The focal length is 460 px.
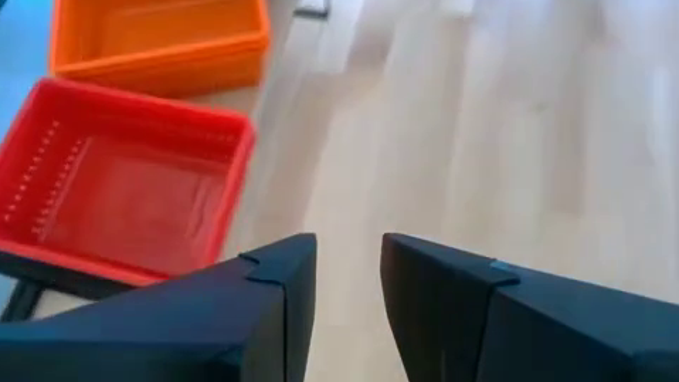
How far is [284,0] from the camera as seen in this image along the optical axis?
0.412 meters

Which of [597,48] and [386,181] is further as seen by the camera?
[597,48]

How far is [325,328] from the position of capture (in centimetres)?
44.7

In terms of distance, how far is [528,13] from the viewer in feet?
1.983

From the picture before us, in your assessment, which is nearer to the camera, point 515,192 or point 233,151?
point 233,151

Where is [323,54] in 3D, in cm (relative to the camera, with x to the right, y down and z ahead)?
(-2.0, -17.2, 57.4)

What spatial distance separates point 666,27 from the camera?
59.9 centimetres

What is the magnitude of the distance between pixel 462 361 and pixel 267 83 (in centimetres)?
34.2

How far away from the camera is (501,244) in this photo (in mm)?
482

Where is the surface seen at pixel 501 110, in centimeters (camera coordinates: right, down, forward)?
(18.8, -9.5, 54.6)

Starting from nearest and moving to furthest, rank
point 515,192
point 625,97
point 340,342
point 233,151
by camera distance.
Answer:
point 233,151, point 340,342, point 515,192, point 625,97

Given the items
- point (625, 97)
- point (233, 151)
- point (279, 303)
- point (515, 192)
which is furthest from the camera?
point (625, 97)

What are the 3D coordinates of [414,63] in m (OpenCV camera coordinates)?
(0.092, -0.158, 0.571)

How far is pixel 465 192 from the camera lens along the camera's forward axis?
504 millimetres

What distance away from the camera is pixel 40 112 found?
304mm

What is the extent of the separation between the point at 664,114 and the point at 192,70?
20.83 inches

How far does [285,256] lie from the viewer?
0.088 m

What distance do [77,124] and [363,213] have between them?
0.285 m

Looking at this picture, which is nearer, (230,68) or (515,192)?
(230,68)

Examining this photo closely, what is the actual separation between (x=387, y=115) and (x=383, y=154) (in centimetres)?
5.1

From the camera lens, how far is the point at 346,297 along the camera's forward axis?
459mm

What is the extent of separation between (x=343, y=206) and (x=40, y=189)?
0.285 m

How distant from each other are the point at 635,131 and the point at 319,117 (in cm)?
35.9
